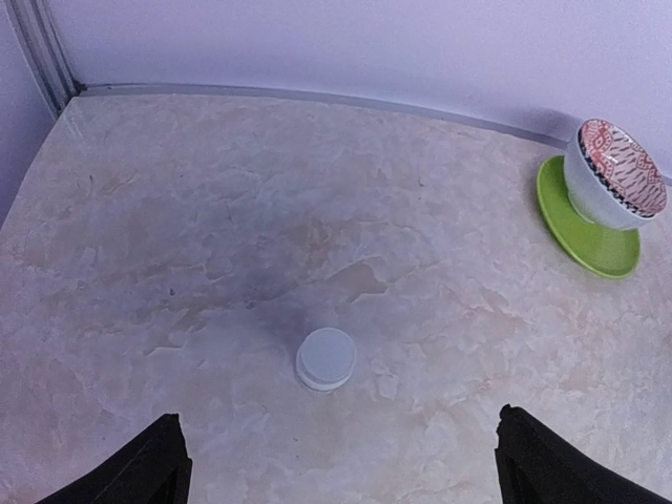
If the photo were mistakenly rotated 180 degrees and then flipped left-to-right, which side of centre would the green plate at (x=607, y=251) be on, right or left?
right

If you stood beside the camera facing the same way as the lens, which side is the bowl at (x=631, y=191) on, left or right?
right

